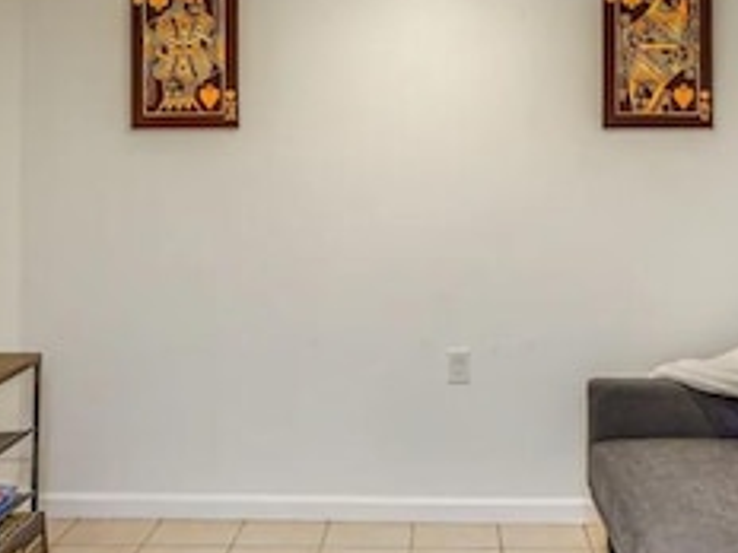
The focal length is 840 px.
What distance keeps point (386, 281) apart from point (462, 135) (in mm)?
621

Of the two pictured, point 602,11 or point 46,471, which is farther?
point 46,471

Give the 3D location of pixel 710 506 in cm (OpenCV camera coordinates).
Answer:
(88, 57, 217)

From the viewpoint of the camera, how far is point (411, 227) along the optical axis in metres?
3.17

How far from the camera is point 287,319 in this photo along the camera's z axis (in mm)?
3275

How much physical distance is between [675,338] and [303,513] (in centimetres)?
154

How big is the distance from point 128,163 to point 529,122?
1522 mm

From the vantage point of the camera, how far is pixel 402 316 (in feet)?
10.6

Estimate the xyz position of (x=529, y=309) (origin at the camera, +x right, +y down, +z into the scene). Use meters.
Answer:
(0.62, 0.11, 3.17)

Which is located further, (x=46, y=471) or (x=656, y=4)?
(x=46, y=471)

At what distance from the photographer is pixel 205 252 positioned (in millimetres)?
3274

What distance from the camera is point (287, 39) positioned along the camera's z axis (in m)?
3.11

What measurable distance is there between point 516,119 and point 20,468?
6.93 feet

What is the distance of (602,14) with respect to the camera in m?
2.95

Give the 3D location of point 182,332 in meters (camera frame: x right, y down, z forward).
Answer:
(-0.68, 0.18, 3.33)

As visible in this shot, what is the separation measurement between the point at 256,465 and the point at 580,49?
1.99 m

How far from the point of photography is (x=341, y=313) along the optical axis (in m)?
3.25

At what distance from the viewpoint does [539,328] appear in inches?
125

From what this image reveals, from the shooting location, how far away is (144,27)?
3144 mm

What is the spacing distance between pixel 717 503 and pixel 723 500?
3cm
